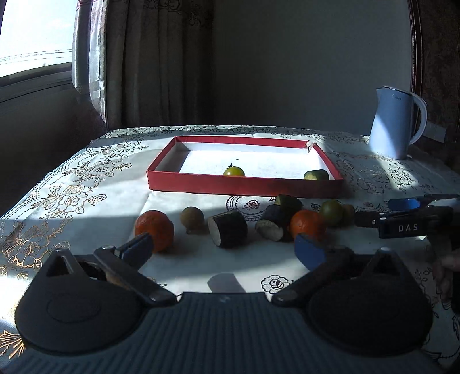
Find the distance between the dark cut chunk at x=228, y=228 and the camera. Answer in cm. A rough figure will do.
22 cm
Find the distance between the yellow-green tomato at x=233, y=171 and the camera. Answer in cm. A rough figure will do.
33 cm
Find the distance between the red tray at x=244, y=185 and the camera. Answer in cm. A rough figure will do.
31 cm
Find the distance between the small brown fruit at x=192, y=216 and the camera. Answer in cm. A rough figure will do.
25 cm
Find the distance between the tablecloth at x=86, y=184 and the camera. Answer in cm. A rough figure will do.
34 cm
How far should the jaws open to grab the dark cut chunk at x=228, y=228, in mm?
42 mm
